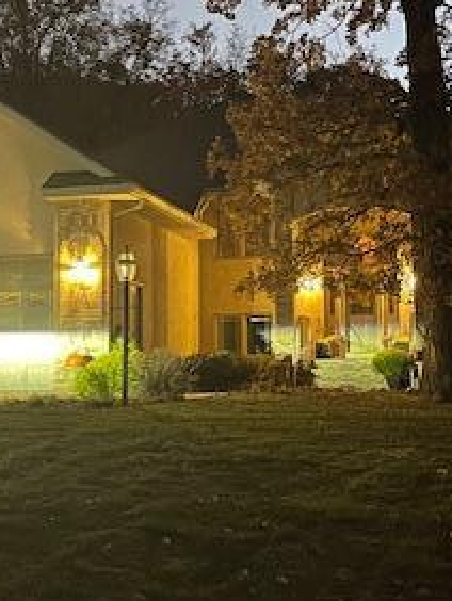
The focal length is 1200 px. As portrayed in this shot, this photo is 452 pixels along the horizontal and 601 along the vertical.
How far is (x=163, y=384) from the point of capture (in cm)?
1736

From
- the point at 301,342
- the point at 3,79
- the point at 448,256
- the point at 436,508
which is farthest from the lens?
the point at 3,79

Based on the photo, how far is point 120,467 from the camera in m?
10.3

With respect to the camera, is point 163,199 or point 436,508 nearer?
point 436,508

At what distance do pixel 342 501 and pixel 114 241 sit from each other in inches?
515

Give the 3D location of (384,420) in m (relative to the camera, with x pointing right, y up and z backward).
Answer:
(1.78, -1.35, -13.64)

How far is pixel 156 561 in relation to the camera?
24.5 ft

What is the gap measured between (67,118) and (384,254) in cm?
2657

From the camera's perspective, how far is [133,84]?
4259 cm

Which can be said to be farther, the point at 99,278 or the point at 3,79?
the point at 3,79

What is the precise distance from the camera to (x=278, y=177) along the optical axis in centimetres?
1621

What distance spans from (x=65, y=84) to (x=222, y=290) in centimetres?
1857

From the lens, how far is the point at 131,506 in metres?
8.84

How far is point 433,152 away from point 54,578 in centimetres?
1017

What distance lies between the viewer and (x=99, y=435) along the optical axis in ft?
40.3

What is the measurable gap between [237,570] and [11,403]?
10091 mm

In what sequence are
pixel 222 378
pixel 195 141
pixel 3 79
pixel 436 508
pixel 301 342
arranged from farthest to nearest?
pixel 3 79 > pixel 195 141 > pixel 301 342 > pixel 222 378 > pixel 436 508

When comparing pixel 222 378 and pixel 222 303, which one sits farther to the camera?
pixel 222 303

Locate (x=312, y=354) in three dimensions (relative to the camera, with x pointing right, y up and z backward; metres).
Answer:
(1.75, -1.10, -24.55)

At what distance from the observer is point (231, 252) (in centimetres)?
2597

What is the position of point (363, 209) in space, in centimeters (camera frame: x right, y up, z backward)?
(184, 122, -1612)

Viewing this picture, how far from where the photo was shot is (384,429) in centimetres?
1279

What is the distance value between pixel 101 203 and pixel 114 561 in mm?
14193
